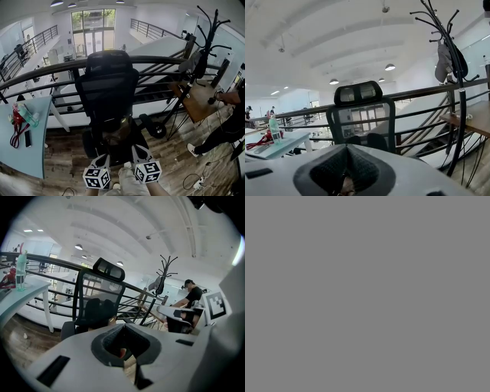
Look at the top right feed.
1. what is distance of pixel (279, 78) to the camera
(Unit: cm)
around 285.7 cm
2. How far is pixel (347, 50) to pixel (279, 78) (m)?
around 3.978 m
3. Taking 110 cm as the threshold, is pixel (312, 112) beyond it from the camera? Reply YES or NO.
NO
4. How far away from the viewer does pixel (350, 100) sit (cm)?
around 62.4 cm
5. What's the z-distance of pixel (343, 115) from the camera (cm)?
around 59.2 cm
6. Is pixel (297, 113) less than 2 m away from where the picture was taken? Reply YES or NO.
YES
